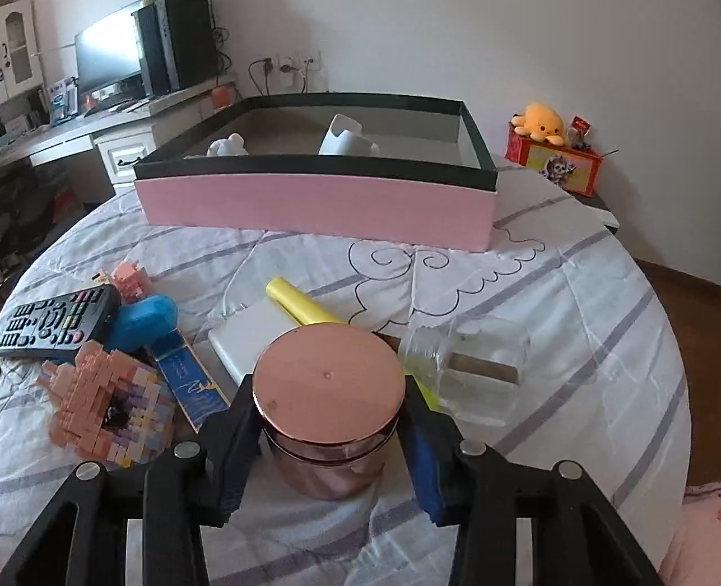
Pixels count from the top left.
How far is the yellow plush @ x=540, y=123 away from the round table @ x=585, y=307? Give it in inches.

About 40.5 inches, straight-line.

Compared with the blue case @ x=146, y=320, is the monitor @ x=108, y=55 closer to the camera? Yes or no?

No.

Estimate how far from the lens the point at x=63, y=302 is. Give it in inches.

The camera is 5.7 inches from the point at x=63, y=302.

Which would the camera see as farther away: the black remote @ x=54, y=323 or the rose-gold lidded jar @ x=328, y=407?

The black remote.

Please report the distance between the lens and the yellow plush @ x=540, y=123. Give it in inches.

Approximately 36.2 inches.

In this picture, how far from the camera is the yellow tube @ x=300, y=304? Give it in inches.

Somewhere near 6.3 inches.

I'm trying to figure out if the point at x=603, y=459 or the point at x=209, y=144 is closer to the camera. Which?

The point at x=603, y=459 is closer to the camera.

